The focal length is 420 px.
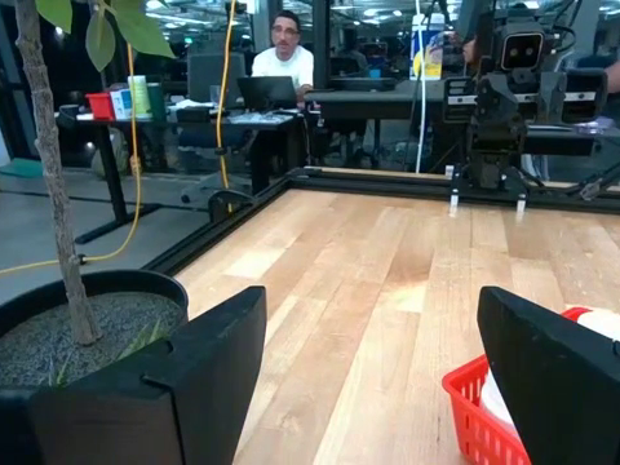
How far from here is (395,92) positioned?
114.1cm

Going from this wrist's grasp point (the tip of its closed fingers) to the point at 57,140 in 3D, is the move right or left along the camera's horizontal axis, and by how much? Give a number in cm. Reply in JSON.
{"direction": "left", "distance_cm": 14.3}

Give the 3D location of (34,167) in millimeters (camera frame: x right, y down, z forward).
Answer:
(-3262, -772, 5060)

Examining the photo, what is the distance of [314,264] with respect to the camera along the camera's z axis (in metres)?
0.539

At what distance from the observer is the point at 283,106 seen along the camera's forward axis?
8.291 ft

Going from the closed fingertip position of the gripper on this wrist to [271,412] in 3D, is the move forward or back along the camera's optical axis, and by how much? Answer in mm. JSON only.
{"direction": "forward", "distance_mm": 200}

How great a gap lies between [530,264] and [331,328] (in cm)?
28.6

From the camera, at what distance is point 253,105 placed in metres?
2.560

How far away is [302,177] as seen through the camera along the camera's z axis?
34.10 inches

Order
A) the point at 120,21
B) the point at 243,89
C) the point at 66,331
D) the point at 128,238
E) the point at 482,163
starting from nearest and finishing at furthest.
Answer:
the point at 120,21
the point at 66,331
the point at 482,163
the point at 243,89
the point at 128,238

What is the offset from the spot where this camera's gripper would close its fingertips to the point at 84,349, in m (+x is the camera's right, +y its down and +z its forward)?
(-0.146, 0.048, 0.138)

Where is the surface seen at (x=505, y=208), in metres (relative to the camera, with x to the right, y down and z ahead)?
(0.344, -0.042, 0.718)

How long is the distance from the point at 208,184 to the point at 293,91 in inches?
75.96

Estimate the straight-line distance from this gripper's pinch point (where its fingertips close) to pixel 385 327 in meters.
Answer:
0.309

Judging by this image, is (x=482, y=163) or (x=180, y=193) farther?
(x=180, y=193)

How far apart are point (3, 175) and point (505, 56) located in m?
5.855

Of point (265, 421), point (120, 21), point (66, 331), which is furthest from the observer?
point (265, 421)

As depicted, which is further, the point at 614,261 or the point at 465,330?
the point at 614,261

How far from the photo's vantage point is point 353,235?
61.9 centimetres

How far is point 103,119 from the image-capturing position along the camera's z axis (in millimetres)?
2564

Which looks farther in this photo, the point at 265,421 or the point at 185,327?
the point at 265,421

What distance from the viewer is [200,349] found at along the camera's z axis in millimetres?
72

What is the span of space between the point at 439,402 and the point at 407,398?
0.024 m

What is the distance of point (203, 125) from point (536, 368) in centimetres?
243.2

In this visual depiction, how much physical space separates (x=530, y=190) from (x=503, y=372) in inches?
28.63

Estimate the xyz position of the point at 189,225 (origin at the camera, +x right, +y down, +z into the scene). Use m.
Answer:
(-0.952, -0.055, 3.350)

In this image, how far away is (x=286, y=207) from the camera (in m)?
0.746
